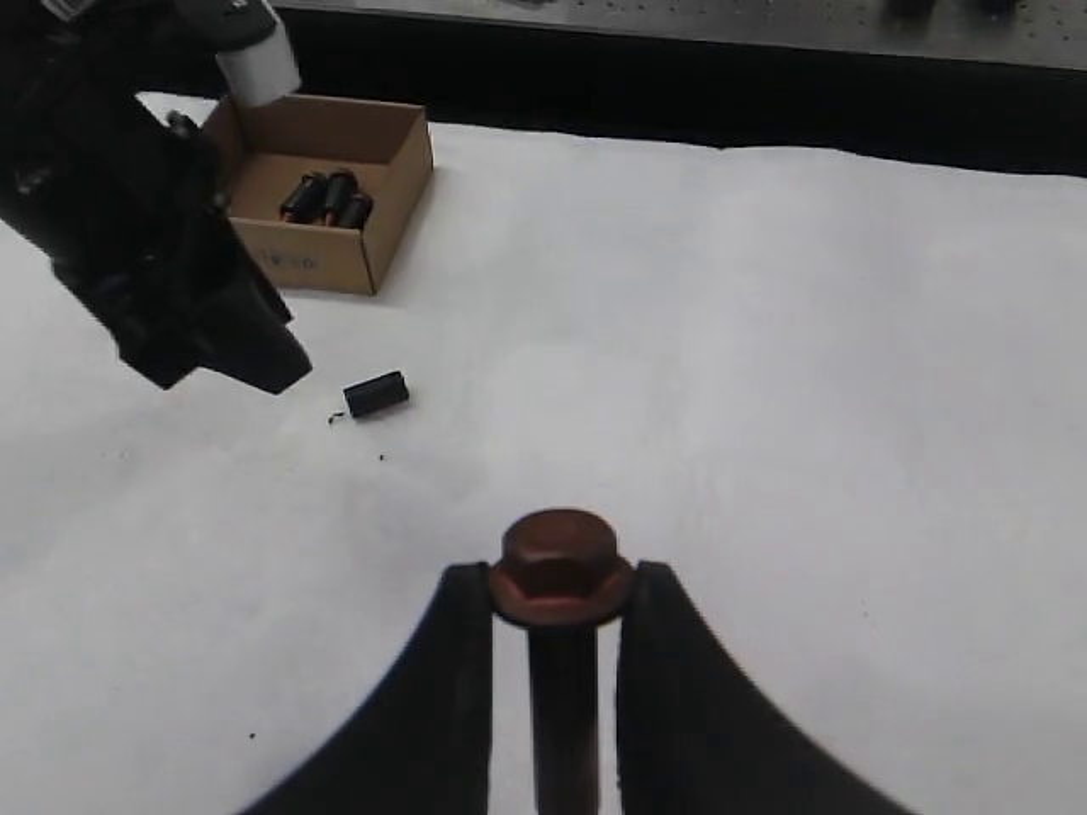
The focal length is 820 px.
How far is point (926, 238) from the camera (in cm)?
57.9
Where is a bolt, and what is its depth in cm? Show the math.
Pixel: (561, 569)
Opposite edges: (491, 567), (632, 567)
Size in pixels = 632 - 491 = 141 px
Actual size ≈ 1.8 cm
Distance from the camera = focal length · actual size / size in pixels = 820 · 1.8 / 141 = 10.5 cm
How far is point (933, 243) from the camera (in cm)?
57.5
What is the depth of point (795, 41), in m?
0.63
